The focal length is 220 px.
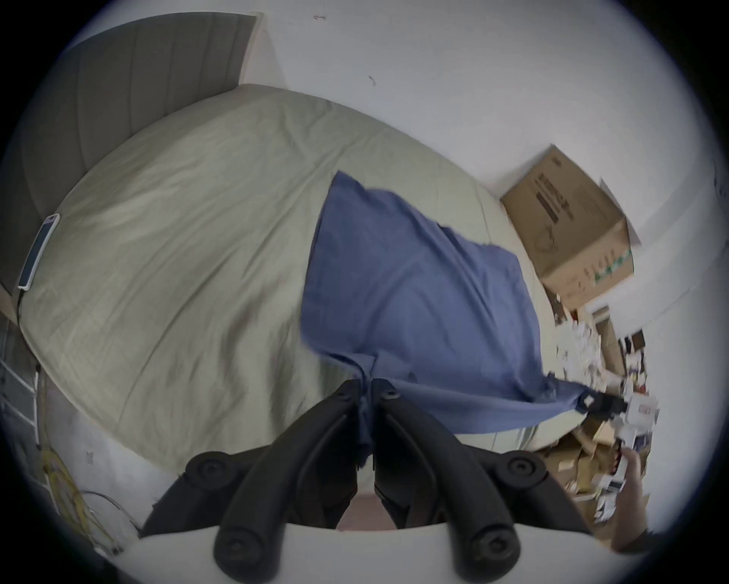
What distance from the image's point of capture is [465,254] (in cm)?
43.5

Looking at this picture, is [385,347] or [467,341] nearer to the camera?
[385,347]

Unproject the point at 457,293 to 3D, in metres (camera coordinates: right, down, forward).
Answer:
(0.170, 0.001, 0.372)

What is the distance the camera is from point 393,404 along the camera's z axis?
76 millimetres

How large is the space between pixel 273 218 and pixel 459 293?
1.115ft

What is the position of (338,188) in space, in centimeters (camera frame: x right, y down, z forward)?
(-5.0, -19.7, 37.7)

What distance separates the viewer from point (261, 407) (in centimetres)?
17.9

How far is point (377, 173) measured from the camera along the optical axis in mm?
474

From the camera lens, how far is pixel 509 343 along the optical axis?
0.385 meters

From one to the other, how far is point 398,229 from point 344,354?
0.822 ft

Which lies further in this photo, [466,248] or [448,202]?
[448,202]

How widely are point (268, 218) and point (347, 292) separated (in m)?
0.160

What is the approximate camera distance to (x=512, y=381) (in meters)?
0.338

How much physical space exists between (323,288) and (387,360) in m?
0.120

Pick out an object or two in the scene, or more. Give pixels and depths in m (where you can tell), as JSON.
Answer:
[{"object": "grey headboard", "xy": [137, 79]}, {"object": "shirt", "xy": [414, 283], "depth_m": 0.337}, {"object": "phone", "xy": [40, 251]}]

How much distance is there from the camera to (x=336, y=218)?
33.7 centimetres

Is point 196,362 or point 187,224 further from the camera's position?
point 187,224

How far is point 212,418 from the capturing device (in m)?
0.151
